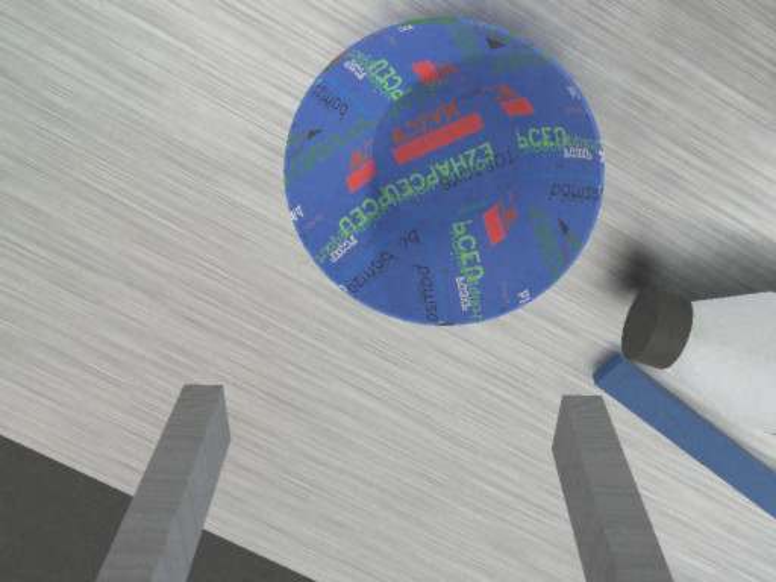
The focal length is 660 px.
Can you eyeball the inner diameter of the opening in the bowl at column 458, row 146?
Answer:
104mm.
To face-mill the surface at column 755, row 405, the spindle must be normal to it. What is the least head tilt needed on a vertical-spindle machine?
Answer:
29°.
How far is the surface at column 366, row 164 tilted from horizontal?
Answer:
50°.
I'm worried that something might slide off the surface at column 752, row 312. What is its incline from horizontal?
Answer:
76°.
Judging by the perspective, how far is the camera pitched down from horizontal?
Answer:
61°.
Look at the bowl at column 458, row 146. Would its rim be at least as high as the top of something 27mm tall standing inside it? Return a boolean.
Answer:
True
